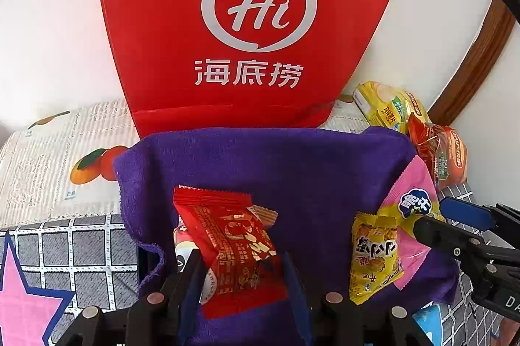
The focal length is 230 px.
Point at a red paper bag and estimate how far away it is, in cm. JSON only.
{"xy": [255, 35], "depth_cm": 14.0}
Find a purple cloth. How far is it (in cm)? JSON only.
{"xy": [316, 177], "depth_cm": 23.4}
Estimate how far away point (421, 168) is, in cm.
19.0
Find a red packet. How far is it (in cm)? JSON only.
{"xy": [236, 248], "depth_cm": 10.9}
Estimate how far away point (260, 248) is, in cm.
11.5
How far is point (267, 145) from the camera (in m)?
0.219
